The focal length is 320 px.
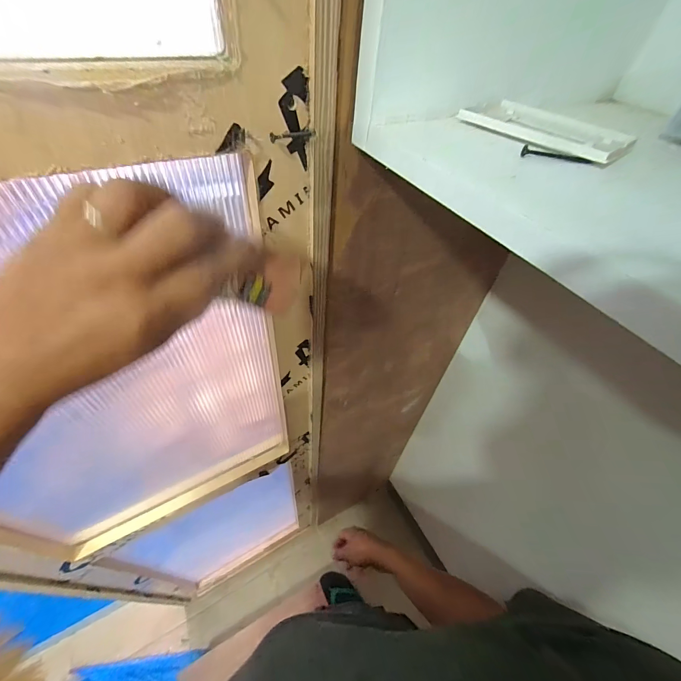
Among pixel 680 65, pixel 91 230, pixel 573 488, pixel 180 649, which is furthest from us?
pixel 180 649

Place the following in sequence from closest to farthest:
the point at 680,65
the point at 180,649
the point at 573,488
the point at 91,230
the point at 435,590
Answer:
the point at 91,230 → the point at 680,65 → the point at 435,590 → the point at 573,488 → the point at 180,649

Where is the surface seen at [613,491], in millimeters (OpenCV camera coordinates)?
(480, 266, 565)

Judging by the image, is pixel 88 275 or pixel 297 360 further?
pixel 297 360

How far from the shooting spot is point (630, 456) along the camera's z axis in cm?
49.8

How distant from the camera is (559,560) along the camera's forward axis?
73.0 centimetres

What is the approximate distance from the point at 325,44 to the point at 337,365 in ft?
1.332

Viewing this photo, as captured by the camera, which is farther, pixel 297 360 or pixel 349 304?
pixel 297 360

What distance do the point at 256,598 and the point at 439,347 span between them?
121.0 cm

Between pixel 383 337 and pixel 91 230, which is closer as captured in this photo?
pixel 91 230

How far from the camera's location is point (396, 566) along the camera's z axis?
55.4cm

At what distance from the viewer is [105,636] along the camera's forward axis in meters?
1.202

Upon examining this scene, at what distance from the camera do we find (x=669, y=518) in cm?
48.9

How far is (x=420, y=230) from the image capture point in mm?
393

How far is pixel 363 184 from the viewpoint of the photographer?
316 mm

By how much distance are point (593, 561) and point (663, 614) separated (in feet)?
0.371

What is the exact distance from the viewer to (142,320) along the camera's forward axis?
0.165 m

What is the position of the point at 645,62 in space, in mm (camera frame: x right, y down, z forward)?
(311, -284, 327)

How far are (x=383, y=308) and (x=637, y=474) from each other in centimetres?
47.9

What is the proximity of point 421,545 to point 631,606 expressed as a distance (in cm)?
82.6

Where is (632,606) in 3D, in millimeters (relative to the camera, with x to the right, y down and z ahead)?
(560, 511, 616)

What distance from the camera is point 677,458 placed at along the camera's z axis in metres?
0.419

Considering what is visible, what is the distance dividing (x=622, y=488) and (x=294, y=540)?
1142 mm
